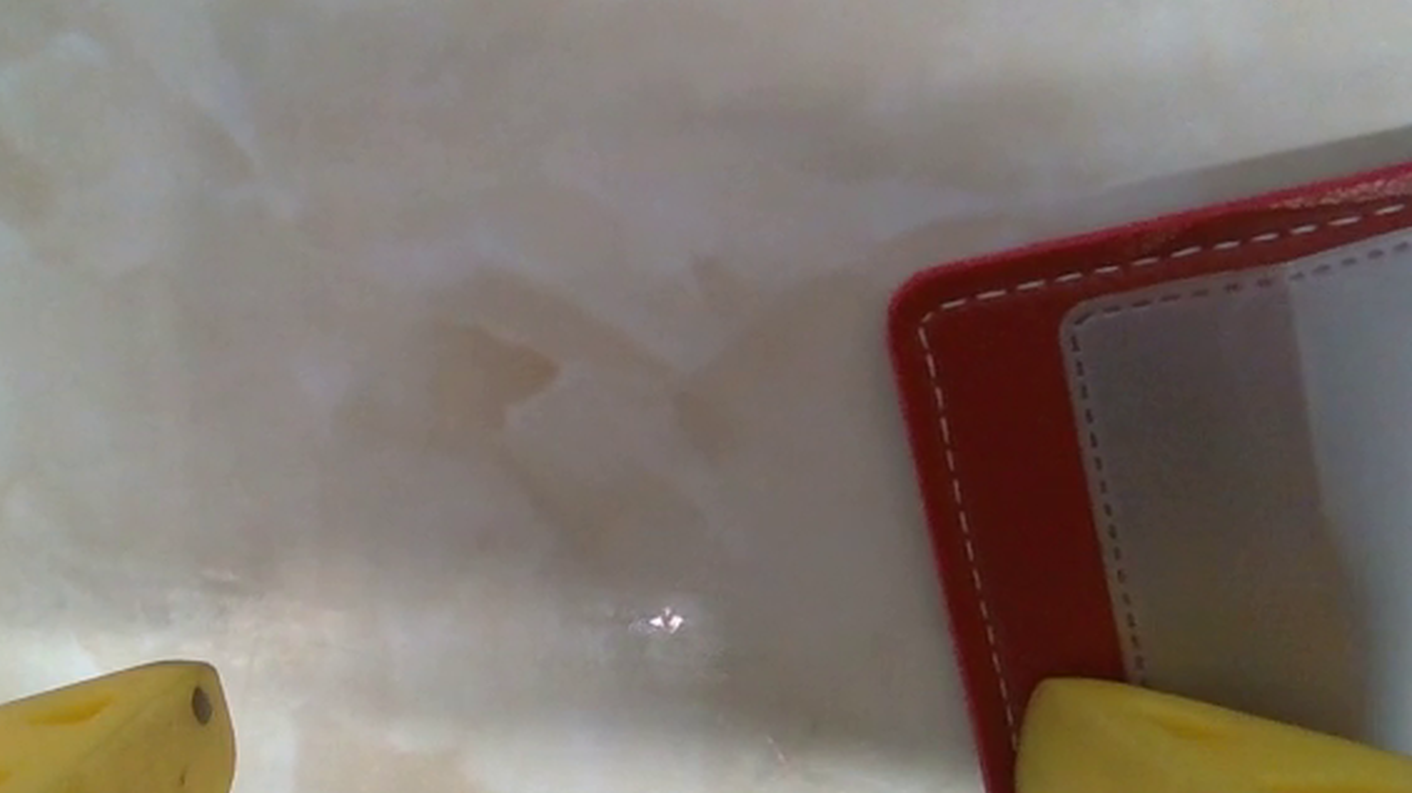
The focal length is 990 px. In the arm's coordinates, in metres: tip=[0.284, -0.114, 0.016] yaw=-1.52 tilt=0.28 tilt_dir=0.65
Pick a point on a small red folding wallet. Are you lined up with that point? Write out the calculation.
Small red folding wallet: at (1173, 415)
Going straight down, the gripper lands at: (642, 673)
Error right in the picture ≈ 0.047 m
Error up in the picture ≈ 0.031 m
Picture right, in the arm's axes = (cos(yaw), sin(yaw)) = (cos(-1.52), sin(-1.52)) = (0.051, -0.999)
Picture up, in the arm's axes = (-sin(yaw), cos(yaw)) = (0.999, 0.051)
Move = error right × picture right + error up × picture up = 0.047 × (0.051, -0.999) + 0.031 × (0.999, 0.051) = (0.033, -0.045) m
New position = tip + move = (0.284, -0.114) + (0.033, -0.045) = (0.317, -0.159) m
Length of the move = √(0.033² + (-0.045)²) = 0.056 m
Lined up (within 0.02 m)? 0.056 ≥ 0.02, so no
